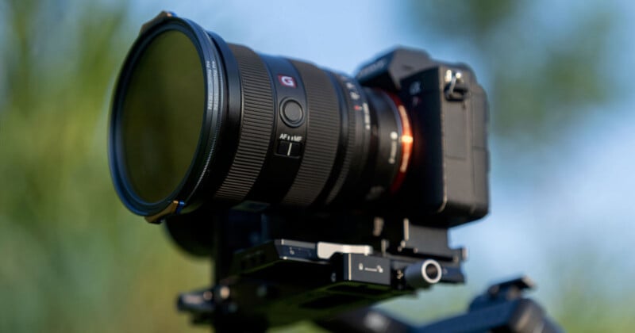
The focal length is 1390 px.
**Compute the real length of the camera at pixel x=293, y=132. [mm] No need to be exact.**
188

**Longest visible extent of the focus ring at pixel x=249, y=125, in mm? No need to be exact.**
69

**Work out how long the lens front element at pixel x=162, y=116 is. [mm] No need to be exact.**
86

